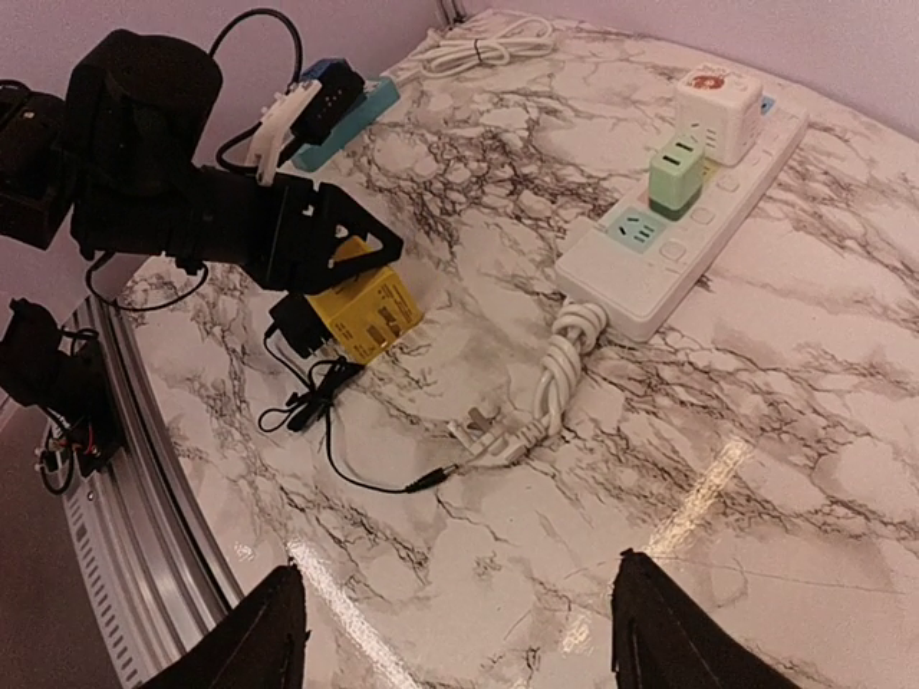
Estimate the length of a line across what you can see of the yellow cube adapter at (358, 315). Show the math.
True size: about 6.1 cm
Edges: (332, 334), (404, 284)
Apparent size = sqrt((404 - 332)^2 + (334 - 284)^2) = 88 px
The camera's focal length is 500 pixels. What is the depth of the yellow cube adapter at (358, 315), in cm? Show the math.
Distance from the camera = focal length * true size / apparent size = 500 * 6.1 / 88 = 34.7 cm
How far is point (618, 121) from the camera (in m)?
0.436
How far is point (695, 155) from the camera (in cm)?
28.3
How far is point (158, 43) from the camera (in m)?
0.177
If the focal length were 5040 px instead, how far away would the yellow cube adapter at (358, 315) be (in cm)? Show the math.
Distance from the camera = focal length * true size / apparent size = 5040 * 6.1 / 88 = 349.4 cm
